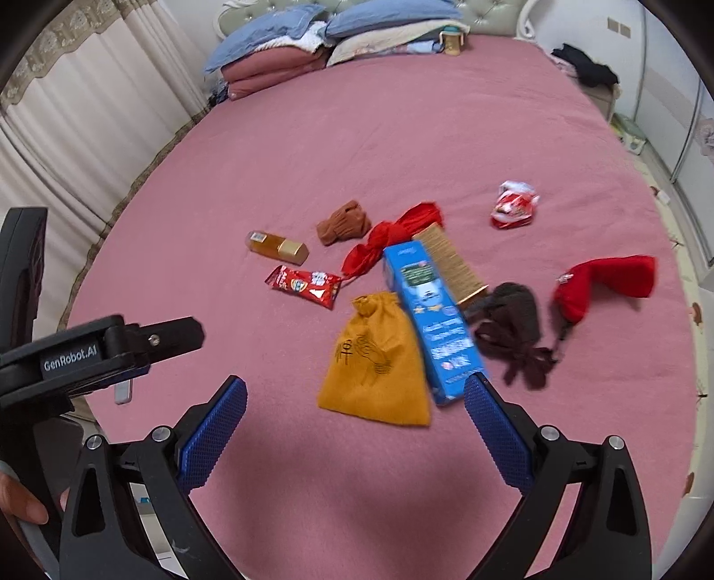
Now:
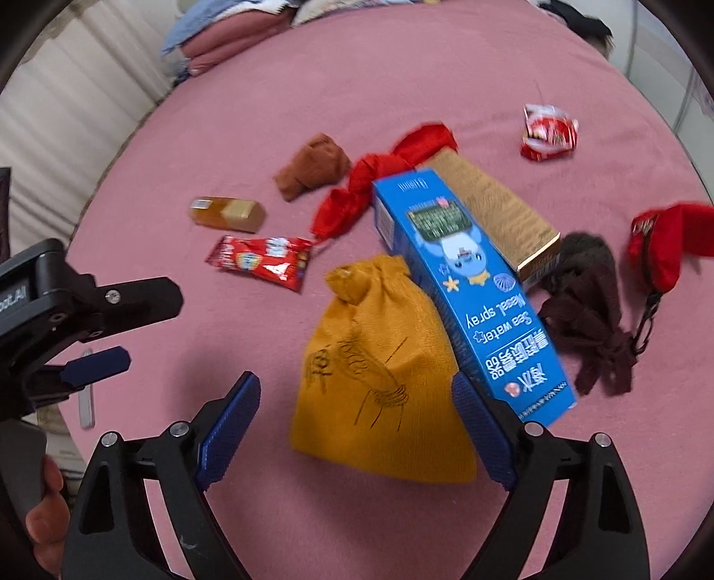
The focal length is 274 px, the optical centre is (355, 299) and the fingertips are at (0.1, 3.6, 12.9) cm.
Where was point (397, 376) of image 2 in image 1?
[387, 355]
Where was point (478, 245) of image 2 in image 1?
[438, 289]
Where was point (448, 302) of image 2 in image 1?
[416, 319]
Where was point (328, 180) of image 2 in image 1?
[355, 235]
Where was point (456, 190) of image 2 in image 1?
[432, 254]
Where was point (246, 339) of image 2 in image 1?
[292, 335]
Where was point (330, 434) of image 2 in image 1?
[346, 390]
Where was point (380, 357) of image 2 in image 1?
[379, 344]
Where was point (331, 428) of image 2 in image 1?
[348, 386]
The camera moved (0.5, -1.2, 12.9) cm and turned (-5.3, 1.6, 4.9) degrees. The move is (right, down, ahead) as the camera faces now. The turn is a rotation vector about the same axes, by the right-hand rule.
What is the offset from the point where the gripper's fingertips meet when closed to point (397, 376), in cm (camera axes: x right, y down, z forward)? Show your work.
Same point in image 1: (387, 355)
Lens distortion: small
Without the rotation = (387, 355) rotated by (5.3, -1.6, -4.9) degrees = (382, 326)
Parallax in y = 326 - 376 = -50 px
Pixels from centre = 326 - 299 = 27 px
Depth = (focal length * move down - pixels from centre * move ahead) / parallax = (274 * (-1.2) - 27 * 12.9) / (-50) = (-328.8 - 348.3) / (-50) = -677.1 / (-50) = 13.5 cm
Right of the camera: about 2.1 cm
Down from the camera: about 4.0 cm
Offset = (right, down, depth) - fingertips = (2.1, 4.0, 13.5) - (0.1, 3.6, 12.9) = (2.0, 0.4, 0.6) cm
Between the fingers? maybe
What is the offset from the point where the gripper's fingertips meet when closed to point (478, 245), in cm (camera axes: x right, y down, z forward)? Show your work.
Same point in image 1: (438, 289)
Lens distortion: too large to triangulate
Depth by eye: about 13.9 cm
Right of the camera: about 6.8 cm
Down from the camera: about -3.0 cm
Offset = (right, down, depth) - fingertips = (6.8, -3.0, 13.9) - (0.1, 3.6, 12.9) = (6.7, -6.6, 1.0) cm
Between the fingers? no
